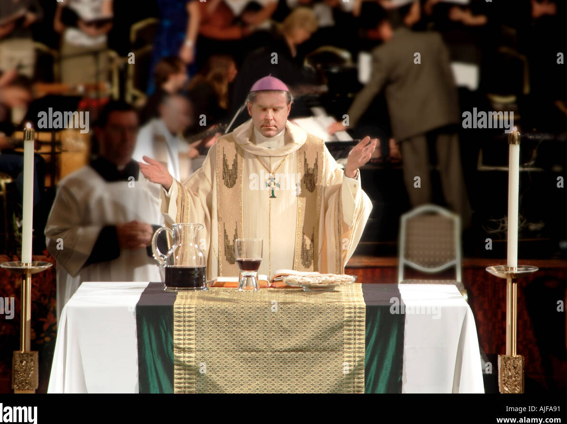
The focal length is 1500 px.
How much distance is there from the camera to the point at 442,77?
10377 mm

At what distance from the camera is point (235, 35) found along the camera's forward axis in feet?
33.7

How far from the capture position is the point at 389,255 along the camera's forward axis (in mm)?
10334

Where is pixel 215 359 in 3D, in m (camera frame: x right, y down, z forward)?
(-0.25, 0.54, 5.43)

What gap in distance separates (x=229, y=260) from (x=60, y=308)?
1978mm

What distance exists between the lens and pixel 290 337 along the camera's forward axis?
542 cm

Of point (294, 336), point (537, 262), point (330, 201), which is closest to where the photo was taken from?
point (294, 336)

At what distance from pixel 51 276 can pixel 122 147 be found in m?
1.01

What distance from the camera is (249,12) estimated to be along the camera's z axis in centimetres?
1033

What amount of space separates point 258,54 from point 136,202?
132 centimetres

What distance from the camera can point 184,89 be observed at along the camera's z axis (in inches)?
406

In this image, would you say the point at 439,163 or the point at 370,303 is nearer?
the point at 370,303

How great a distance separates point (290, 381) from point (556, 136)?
206 inches

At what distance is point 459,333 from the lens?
5.47 m

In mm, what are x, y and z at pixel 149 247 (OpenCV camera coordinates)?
(-916, 243, 10223)

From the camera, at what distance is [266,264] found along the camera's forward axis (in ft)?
28.1

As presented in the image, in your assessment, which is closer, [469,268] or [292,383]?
[292,383]

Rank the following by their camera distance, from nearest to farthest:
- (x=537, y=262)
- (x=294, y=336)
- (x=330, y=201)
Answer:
1. (x=294, y=336)
2. (x=330, y=201)
3. (x=537, y=262)

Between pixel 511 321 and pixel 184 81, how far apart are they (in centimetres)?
518

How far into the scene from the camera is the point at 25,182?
17.9ft

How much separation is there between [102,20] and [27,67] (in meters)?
0.61

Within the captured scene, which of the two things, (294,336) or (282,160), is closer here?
(294,336)

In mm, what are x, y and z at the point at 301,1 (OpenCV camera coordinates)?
(123, -1450, 10291)
